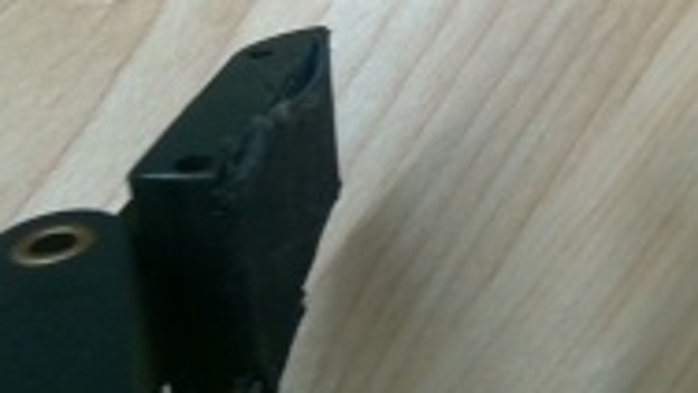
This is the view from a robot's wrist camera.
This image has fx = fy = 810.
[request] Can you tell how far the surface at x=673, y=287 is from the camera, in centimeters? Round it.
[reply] 11cm
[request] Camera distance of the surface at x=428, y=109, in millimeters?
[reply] 125mm
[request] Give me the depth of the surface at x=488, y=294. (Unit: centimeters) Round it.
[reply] 11cm
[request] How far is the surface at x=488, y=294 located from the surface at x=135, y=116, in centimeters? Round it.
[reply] 6cm
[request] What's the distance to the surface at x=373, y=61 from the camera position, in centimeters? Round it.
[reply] 13cm
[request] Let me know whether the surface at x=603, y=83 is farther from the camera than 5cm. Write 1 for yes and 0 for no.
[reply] 1
